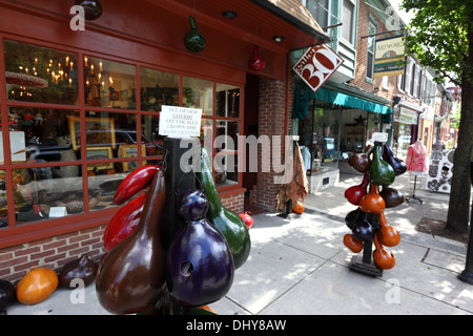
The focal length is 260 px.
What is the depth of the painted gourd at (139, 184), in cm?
104.9
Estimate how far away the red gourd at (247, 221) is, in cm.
292.0
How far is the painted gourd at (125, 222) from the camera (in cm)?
103.9
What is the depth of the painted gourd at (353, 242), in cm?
343.9
